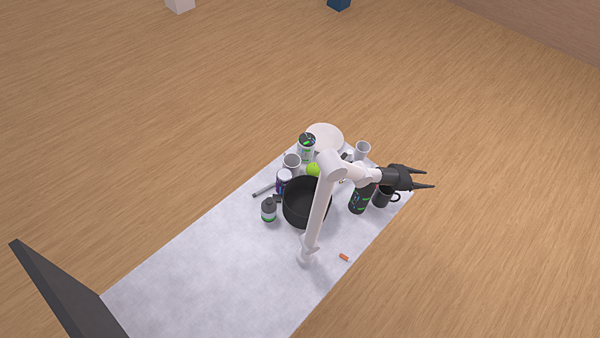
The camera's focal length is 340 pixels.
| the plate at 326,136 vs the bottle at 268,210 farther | the plate |
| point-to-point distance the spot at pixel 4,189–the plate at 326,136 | 7.0 feet |
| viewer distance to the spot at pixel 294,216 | 4.4 feet |
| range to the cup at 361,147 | 5.4 feet |
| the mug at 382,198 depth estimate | 4.7 feet |
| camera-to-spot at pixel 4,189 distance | 7.3 feet |
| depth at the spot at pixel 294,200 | 4.9 feet |
